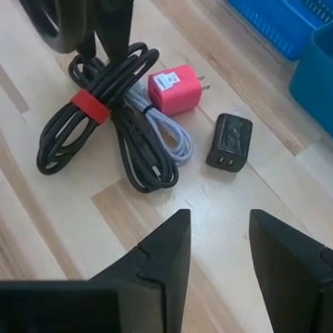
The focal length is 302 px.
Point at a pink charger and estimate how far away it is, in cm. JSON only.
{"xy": [176, 90], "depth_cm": 26.0}
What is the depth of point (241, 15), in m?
0.366
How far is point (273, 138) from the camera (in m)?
0.296
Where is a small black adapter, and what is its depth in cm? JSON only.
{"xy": [231, 141], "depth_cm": 24.8}
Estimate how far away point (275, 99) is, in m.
0.319
